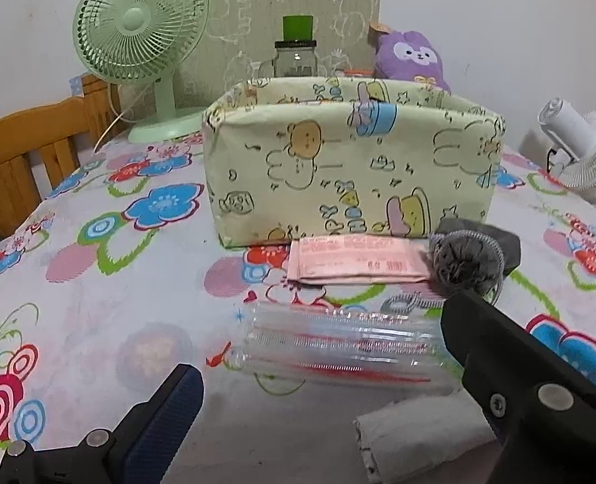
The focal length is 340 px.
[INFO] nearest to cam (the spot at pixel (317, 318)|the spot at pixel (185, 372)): the spot at pixel (185, 372)
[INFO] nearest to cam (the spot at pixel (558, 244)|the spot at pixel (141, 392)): the spot at pixel (141, 392)
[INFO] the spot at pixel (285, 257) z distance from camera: 22.6 centimeters
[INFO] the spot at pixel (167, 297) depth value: 20.0 centimeters
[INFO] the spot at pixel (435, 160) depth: 19.7 centimeters
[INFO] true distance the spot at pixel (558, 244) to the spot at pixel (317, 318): 22.3 centimeters
